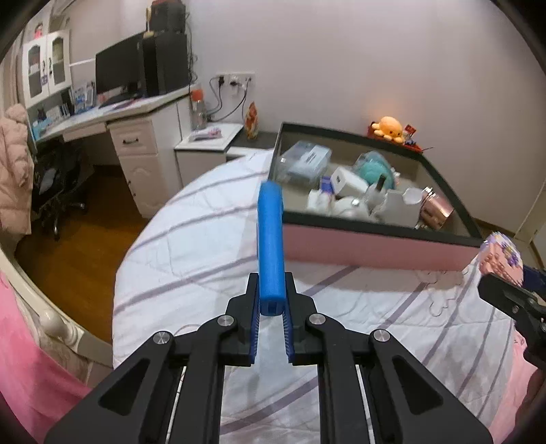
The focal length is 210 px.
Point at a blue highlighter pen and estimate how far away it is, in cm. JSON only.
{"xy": [271, 239], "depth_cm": 11.0}
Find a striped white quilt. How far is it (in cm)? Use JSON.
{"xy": [191, 259], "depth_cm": 19.3}
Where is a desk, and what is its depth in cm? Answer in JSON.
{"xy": [129, 136], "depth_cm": 80.6}
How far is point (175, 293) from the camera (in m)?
0.165
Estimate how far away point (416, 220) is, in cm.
20.9
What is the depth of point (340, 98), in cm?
104.3
